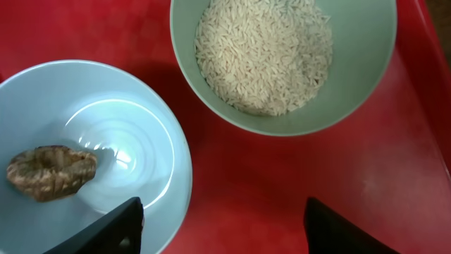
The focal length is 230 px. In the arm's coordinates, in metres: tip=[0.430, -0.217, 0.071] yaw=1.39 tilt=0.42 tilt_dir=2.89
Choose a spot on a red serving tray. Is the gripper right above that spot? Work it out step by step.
Red serving tray: pixel (368, 164)
Spot straight below the gripper: (221, 169)
Offset right in the image: about 0.114 m
Offset up in the image: about 0.003 m
Image right, in the arm's axes = (cos(yaw), sin(yaw)) = (cos(1.39), sin(1.39)) = (0.180, 0.984)
Image up, in the arm's axes = (-sin(yaw), cos(yaw)) = (-0.984, 0.180)
Move = offset right * image right + offset up * image up = 0.114 * (0.180, 0.984) + 0.003 * (-0.984, 0.180) = (0.018, 0.113) m
Target = tip + move = (0.430, -0.217) + (0.018, 0.113) = (0.448, -0.104) m
Length of the move = sqrt(0.018^2 + 0.113^2) = 0.114 m
Lined up (within 0.02 m)? 0.114 >= 0.02, so no
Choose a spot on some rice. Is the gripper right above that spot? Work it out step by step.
Rice: pixel (263, 41)
Spot straight below the gripper: (221, 169)
Offset right in the image: about 0.027 m
Offset up in the image: about 0.088 m
Image right, in the arm's axes = (cos(yaw), sin(yaw)) = (cos(1.39), sin(1.39)) = (0.180, 0.984)
Image up, in the arm's axes = (-sin(yaw), cos(yaw)) = (-0.984, 0.180)
Move = offset right * image right + offset up * image up = 0.027 * (0.180, 0.984) + 0.088 * (-0.984, 0.180) = (-0.082, 0.042) m
Target = tip + move = (0.430, -0.217) + (-0.082, 0.042) = (0.348, -0.175) m
Length of the move = sqrt((-0.082)^2 + 0.042^2) = 0.092 m
Lined up (within 0.02 m)? 0.092 >= 0.02, so no
